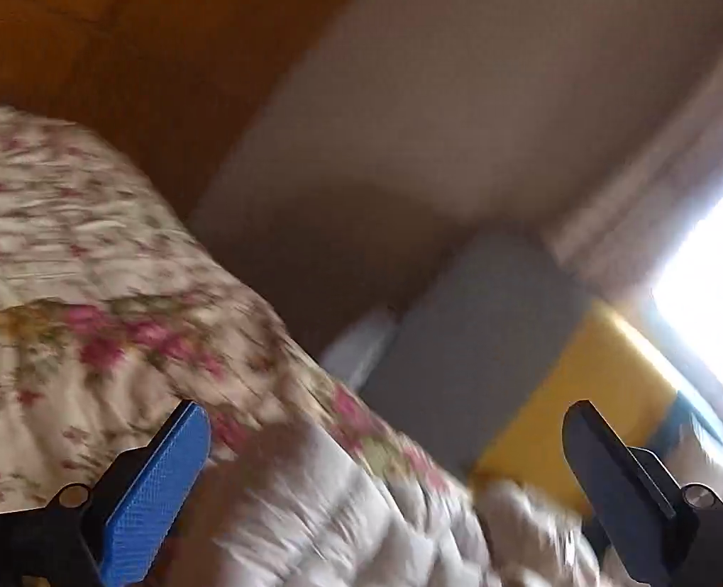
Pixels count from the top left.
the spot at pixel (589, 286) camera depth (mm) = 1200
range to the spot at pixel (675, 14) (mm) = 1032
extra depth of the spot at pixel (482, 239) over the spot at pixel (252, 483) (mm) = 874
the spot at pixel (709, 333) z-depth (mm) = 1287
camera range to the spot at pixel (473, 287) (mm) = 1106
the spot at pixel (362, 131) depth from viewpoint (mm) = 1367
